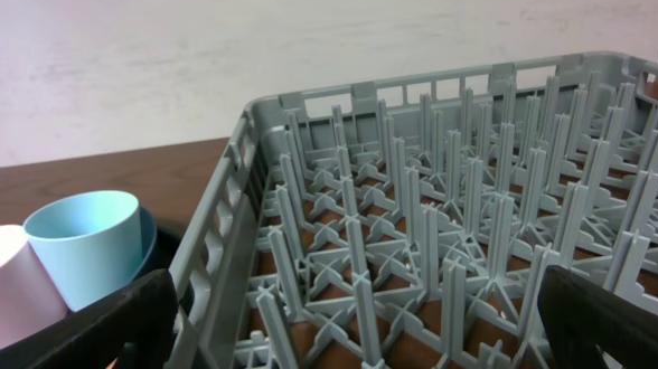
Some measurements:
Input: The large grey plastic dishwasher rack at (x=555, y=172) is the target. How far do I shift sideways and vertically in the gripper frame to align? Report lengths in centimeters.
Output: In the gripper's own frame, pointing the fingers straight at the large grey plastic dishwasher rack at (x=555, y=172) calls for a shift of 21.2 cm to the right and 9.5 cm down.
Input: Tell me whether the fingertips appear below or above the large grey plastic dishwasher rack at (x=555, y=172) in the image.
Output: In the image, the fingertips are below the large grey plastic dishwasher rack at (x=555, y=172).
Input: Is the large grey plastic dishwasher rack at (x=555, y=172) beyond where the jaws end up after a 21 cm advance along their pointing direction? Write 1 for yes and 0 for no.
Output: 1
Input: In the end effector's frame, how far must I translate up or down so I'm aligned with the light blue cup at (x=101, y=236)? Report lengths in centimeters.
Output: The gripper's vertical error to the light blue cup at (x=101, y=236), expressed in its own frame, is 8.4 cm down.
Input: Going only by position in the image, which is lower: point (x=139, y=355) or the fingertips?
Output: Point (x=139, y=355) is lower in the image.
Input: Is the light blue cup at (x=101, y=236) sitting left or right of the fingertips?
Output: Confirmed: left.
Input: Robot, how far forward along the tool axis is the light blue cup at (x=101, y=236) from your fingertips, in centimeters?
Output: Approx. 14.3 cm.
